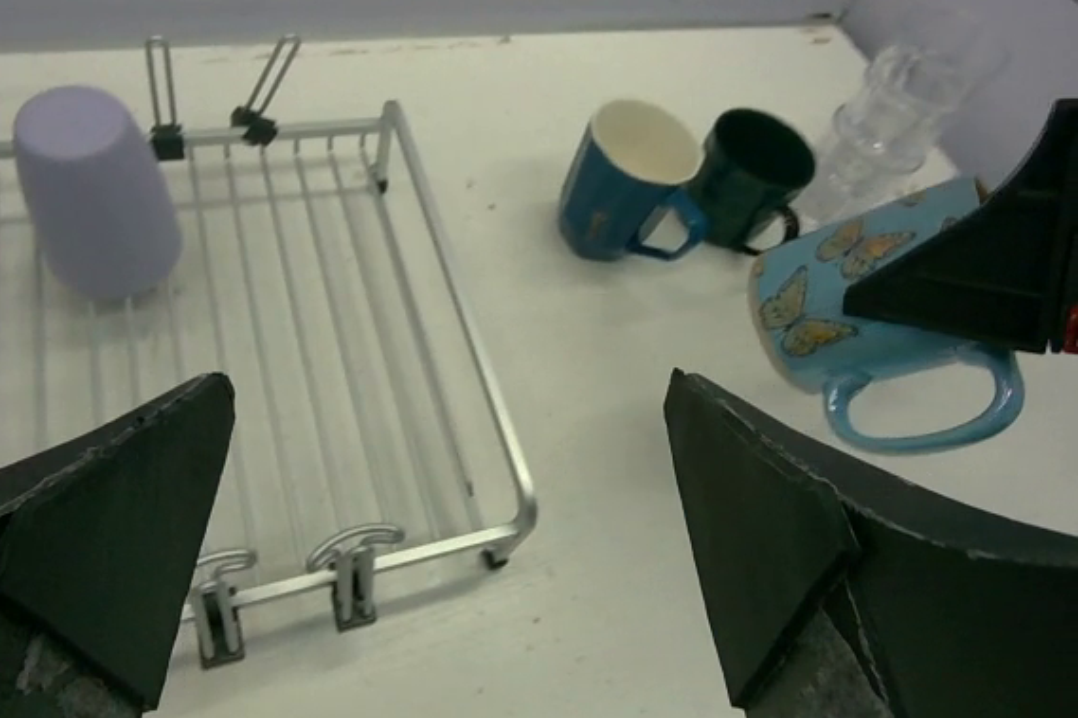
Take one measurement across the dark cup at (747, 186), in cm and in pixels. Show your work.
Real span ≈ 11.5 cm
Edges: (731, 249), (767, 113)
Apparent span = √((767 - 731)² + (249 - 113)²) = 141 px
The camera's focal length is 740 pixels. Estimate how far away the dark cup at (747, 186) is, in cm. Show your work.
Distance = focal length × real span / apparent span = 740 × 11.5 / 141 = 60.4 cm
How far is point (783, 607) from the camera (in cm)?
8.8
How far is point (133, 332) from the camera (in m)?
0.468
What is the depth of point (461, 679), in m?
0.403
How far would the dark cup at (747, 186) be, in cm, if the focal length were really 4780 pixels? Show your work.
Distance = focal length × real span / apparent span = 4780 × 11.5 / 141 = 389.9 cm
